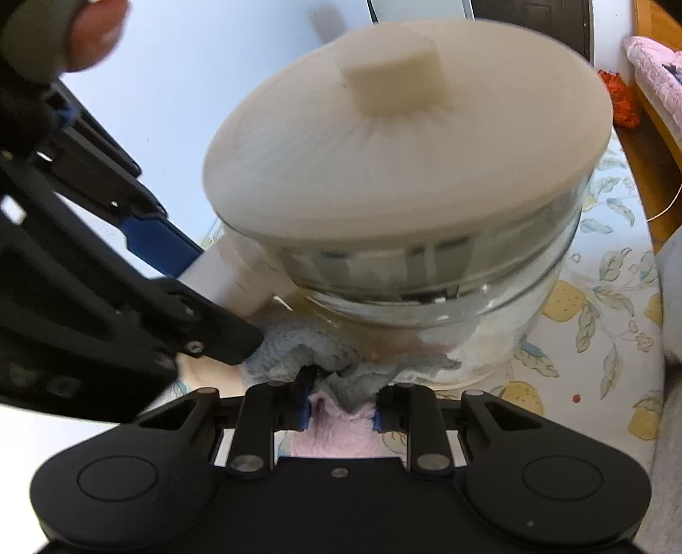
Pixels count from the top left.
**Question:** What's the depth to point <602, 263>? I need it in inches.
**Answer:** 8.1 inches

**Question:** From the camera, how far is point <489, 384>? I need it in inches.
**Answer:** 8.2 inches

**Question:** Please identify which of point <390, 207> and point <257, 332> is nearest the camera.
**Answer:** point <390, 207>

**Question:** Compare the depth of point <322, 376> and point <393, 66>. Which is farther?
**Answer:** point <322, 376>

